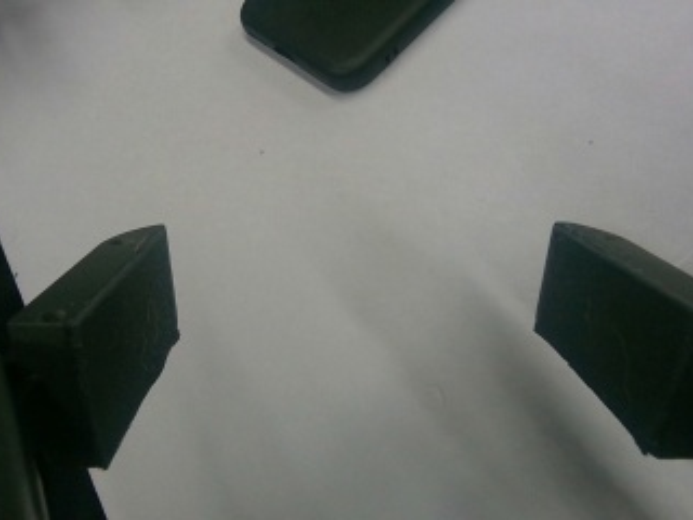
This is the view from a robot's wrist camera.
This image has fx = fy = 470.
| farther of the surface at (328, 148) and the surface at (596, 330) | the surface at (328, 148) |
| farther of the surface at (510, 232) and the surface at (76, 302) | the surface at (510, 232) |
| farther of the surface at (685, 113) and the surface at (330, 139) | the surface at (330, 139) |
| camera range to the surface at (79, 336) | 2.5 inches |
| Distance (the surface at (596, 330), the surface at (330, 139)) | 4.6 inches |
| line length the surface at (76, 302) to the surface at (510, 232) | 4.5 inches |
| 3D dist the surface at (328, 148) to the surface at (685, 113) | 4.3 inches |
